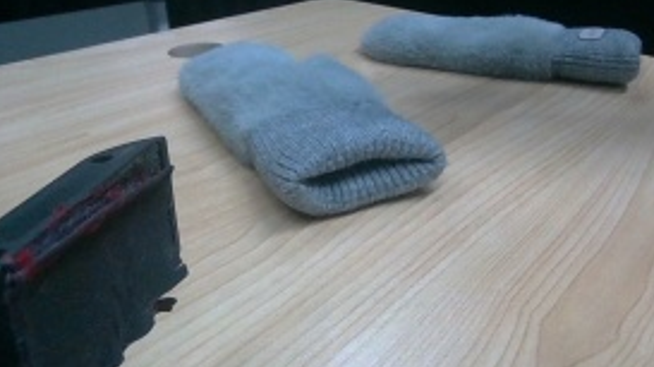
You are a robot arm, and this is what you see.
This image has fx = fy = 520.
Can you estimate how long the fuzzy ribbed-cuff mitten near (501, 46) is? Measure in inches. Leave out the unit.
Answer: 8.2
Please tell me the depth of the fuzzy ribbed-cuff mitten near (501, 46) as seen from the camera. Measure in inches. Leave out the unit.
Answer: 15.7
